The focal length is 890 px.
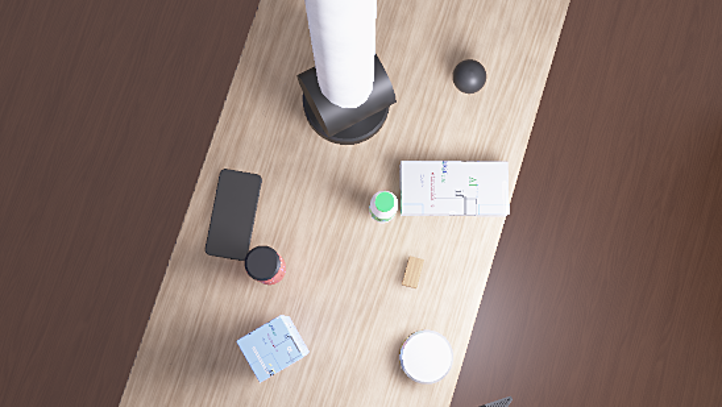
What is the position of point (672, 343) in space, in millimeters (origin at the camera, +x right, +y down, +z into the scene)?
(806, 361, 2276)

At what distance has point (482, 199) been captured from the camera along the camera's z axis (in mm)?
1442

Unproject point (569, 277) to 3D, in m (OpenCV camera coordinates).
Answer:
(0.542, 0.191, 2.294)

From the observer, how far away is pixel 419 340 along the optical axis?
141.1cm

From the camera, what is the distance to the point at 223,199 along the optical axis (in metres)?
1.463

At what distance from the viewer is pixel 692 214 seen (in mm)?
2322

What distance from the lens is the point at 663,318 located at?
2284mm

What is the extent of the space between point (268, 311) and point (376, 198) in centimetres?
26.2

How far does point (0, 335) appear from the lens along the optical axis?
2.252 m

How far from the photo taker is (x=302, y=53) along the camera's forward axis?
4.941 feet

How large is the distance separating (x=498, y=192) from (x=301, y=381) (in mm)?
439

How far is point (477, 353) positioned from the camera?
7.429 feet

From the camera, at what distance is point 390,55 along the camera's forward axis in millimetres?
1508

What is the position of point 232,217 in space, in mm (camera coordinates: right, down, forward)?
(-207, 24, 1459)
